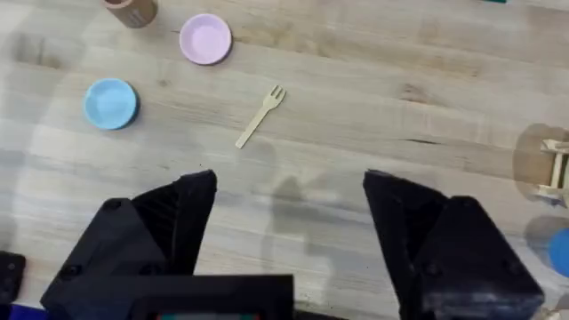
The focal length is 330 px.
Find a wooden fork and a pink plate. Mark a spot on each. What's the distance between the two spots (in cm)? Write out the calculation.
Wooden fork: pixel (273, 99), depth: about 49.0 cm
Pink plate: pixel (204, 32), depth: about 50.1 cm
Gap in the image plane: about 14.9 cm
Depth gap = 50.1 - 49.0 = 1.1 cm
Straight-line distance = sqrt(gap in the image plane^2 + depth gap^2) = sqrt(14.9^2 + 1.1^2) = 14.9 cm
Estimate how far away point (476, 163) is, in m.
0.482
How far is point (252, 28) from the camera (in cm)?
50.5
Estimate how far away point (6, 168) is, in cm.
49.7
